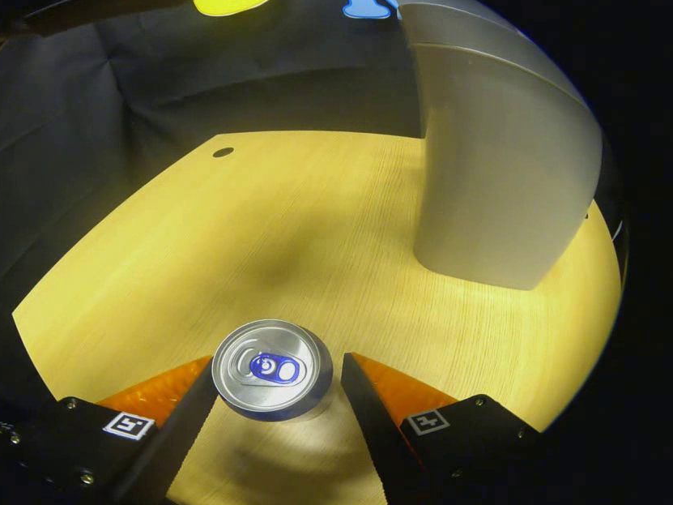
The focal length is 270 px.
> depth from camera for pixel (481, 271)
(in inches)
Depth: 9 in.
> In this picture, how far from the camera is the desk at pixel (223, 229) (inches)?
I'd say 12 in.
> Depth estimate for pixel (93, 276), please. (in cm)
I'd say 26 cm.
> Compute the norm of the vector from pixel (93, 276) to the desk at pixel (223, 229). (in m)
I get 0.24 m.
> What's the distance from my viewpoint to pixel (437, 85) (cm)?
About 13 cm from the camera.
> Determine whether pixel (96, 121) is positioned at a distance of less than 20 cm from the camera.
No.
